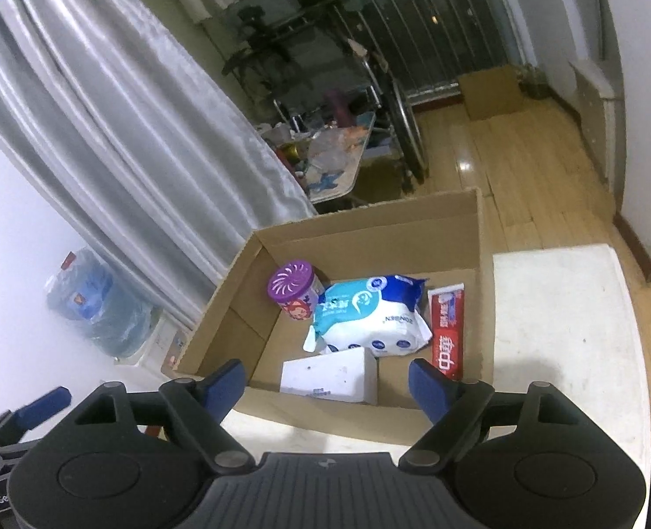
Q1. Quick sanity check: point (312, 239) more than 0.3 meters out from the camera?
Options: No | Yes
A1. Yes

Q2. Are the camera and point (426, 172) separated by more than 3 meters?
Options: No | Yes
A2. No

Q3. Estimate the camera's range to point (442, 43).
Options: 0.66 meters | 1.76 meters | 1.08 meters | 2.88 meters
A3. 1.76 meters

